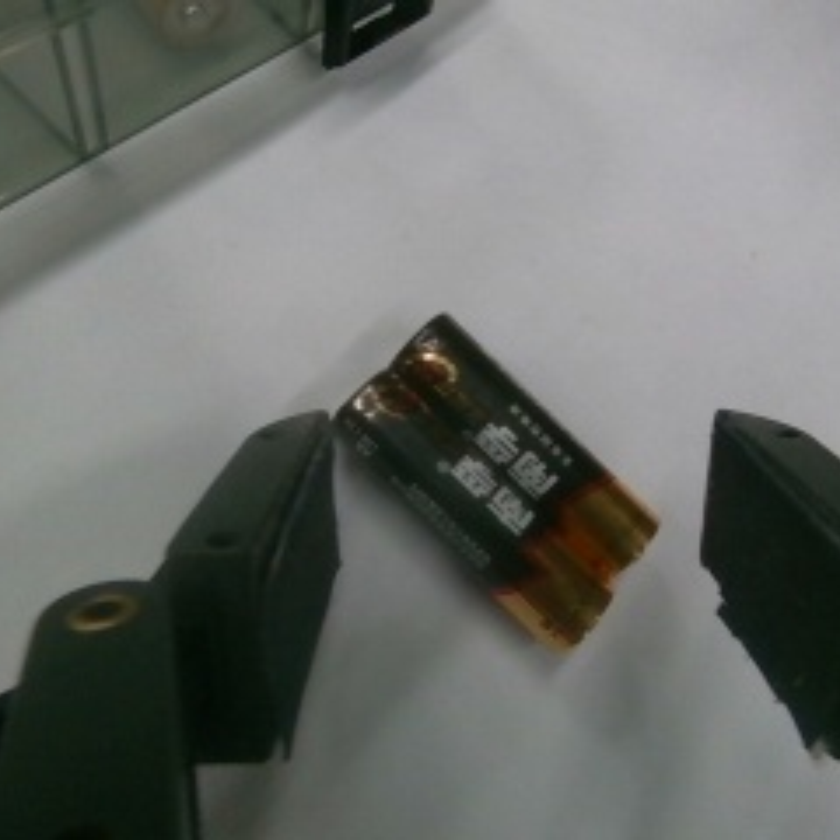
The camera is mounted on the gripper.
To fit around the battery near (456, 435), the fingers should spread 1.0 in.
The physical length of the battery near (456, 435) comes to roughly 1.9 in.
